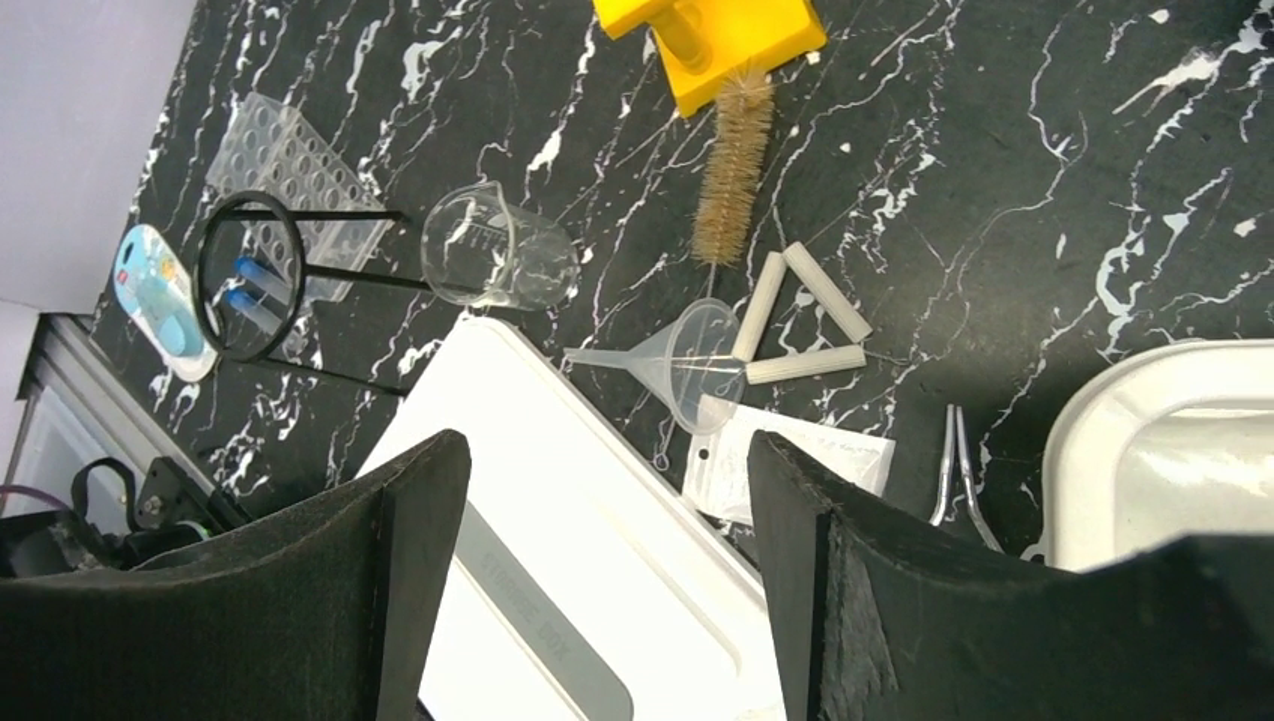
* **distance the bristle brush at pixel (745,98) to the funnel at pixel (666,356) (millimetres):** 128
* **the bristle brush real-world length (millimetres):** 92
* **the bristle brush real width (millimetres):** 25
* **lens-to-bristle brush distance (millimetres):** 307
